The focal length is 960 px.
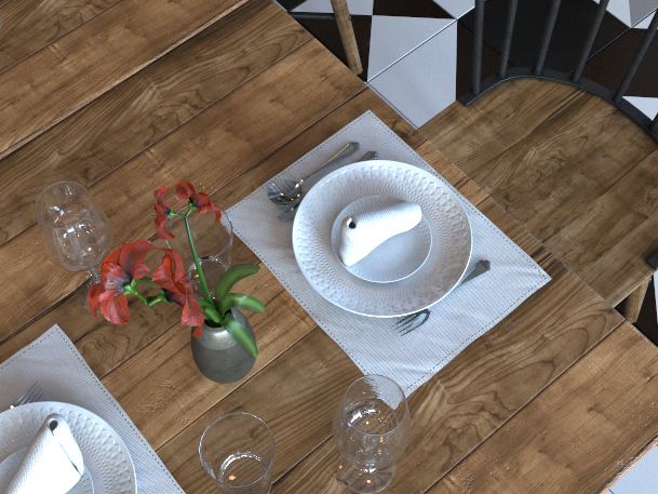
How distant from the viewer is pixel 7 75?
140 centimetres

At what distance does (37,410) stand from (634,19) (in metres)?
1.88

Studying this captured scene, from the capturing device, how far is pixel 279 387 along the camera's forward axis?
3.83 ft

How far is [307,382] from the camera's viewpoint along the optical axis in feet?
3.85

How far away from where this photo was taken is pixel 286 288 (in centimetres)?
123

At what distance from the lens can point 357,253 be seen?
119 cm

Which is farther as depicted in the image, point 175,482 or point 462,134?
point 462,134

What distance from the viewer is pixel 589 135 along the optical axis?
170cm

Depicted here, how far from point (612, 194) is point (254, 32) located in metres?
0.66

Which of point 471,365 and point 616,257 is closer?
point 471,365

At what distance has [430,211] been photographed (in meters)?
1.28

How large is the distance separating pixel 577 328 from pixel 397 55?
1318 mm

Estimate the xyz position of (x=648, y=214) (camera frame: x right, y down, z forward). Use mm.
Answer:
(527, -54, 1620)

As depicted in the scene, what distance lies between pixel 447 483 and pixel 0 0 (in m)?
0.99

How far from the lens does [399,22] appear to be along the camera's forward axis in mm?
2438

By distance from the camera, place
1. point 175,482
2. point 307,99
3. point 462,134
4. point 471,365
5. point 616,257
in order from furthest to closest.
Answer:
point 462,134, point 616,257, point 307,99, point 471,365, point 175,482

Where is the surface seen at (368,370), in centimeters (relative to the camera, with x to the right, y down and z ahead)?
(5, 15, 118)

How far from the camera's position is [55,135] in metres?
1.34

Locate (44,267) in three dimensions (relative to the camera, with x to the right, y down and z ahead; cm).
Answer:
(-38, 3, 124)

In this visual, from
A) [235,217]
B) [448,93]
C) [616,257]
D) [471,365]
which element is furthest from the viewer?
[448,93]

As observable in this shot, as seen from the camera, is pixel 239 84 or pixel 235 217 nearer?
pixel 235 217

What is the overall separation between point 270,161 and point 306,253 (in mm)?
158

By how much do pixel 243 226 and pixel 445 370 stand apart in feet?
1.07
